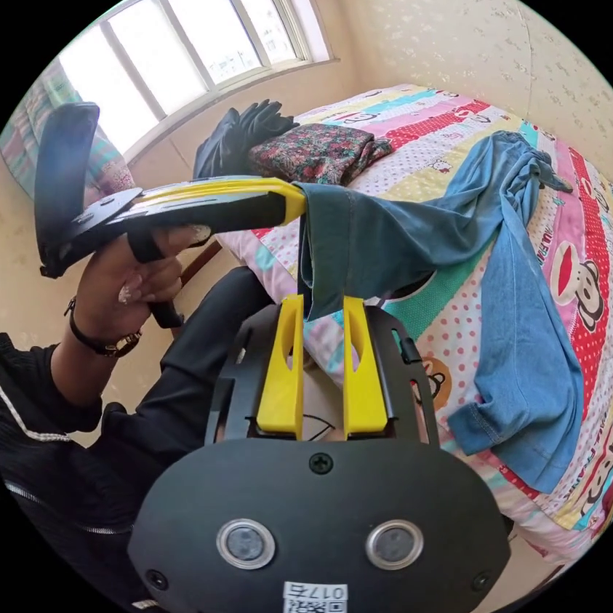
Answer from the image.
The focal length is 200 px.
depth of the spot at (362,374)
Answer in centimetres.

7.3 cm

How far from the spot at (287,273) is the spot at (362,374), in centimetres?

28.9 cm

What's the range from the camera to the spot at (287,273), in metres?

0.344 m

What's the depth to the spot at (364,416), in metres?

0.060 m

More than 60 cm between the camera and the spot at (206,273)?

yes

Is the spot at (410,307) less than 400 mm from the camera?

yes

